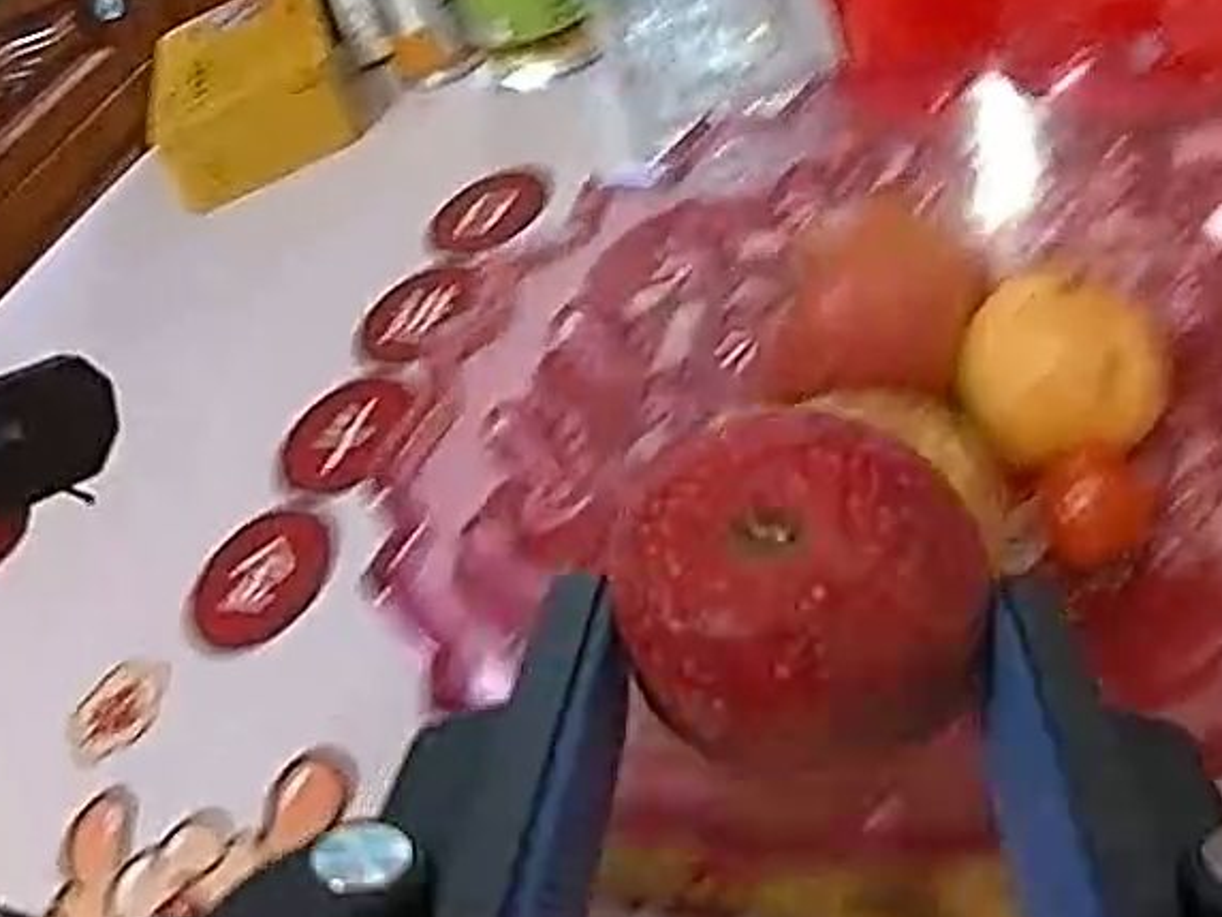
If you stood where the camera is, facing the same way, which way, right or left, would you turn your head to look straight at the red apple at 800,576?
Right

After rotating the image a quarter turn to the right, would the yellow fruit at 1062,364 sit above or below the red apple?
Below

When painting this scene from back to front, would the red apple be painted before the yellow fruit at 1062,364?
No

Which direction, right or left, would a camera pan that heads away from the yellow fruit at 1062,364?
Left

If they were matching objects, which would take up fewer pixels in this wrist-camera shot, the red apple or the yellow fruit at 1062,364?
The yellow fruit

